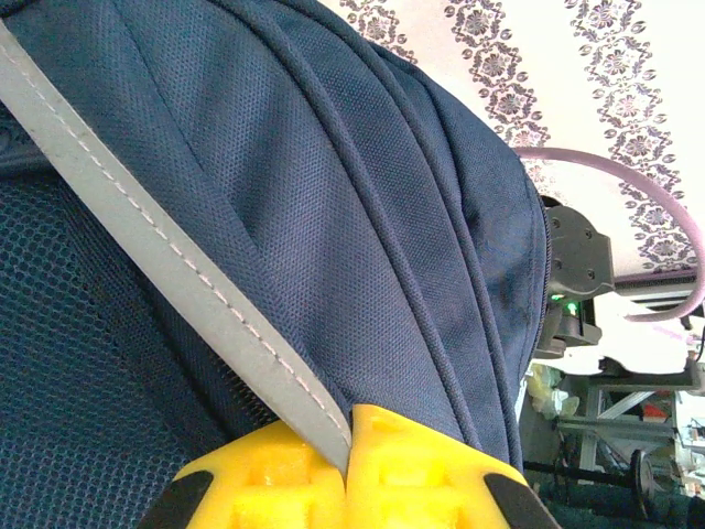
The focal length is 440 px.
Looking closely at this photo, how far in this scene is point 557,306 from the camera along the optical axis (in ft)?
1.045

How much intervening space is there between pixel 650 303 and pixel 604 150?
237 millimetres

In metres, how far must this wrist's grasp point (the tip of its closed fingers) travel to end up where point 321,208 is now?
0.048

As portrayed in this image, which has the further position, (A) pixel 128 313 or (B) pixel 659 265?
(B) pixel 659 265

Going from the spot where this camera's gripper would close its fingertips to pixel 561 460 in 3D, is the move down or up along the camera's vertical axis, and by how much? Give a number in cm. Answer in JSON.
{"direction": "down", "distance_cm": 112.9}

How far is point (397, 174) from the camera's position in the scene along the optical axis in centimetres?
11.2

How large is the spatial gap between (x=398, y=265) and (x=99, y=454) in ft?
0.250

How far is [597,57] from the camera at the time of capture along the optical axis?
53.3 cm

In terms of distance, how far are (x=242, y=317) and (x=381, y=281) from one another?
1.67 inches

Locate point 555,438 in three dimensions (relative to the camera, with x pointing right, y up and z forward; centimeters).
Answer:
(131.6, -106.2, 268.5)

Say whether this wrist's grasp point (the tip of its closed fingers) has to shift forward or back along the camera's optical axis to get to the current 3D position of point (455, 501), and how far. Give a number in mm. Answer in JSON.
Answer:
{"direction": "back", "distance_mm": 35}

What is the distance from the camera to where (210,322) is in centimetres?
7.0

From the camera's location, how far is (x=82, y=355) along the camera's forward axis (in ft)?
0.287

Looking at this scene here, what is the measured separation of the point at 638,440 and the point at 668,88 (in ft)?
8.598

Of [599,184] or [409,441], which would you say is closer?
[409,441]

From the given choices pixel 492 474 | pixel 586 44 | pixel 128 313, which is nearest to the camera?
pixel 492 474

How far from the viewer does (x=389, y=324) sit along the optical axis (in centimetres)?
10.3

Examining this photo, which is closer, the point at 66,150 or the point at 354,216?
the point at 66,150

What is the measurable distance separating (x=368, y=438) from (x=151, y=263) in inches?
1.84

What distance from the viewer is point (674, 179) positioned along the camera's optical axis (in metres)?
0.585

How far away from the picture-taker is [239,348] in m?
0.070

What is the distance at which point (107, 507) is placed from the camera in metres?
0.084

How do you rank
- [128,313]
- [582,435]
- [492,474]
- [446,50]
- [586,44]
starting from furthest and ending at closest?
1. [582,435]
2. [446,50]
3. [586,44]
4. [128,313]
5. [492,474]

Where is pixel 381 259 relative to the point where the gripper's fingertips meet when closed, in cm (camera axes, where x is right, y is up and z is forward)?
(0.8, 3.6, 1.1)

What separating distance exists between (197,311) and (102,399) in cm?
3.7

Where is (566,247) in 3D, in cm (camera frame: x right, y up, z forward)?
(13.4, 1.3, 26.0)

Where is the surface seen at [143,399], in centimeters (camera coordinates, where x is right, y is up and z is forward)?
(-4.1, -2.7, 8.8)
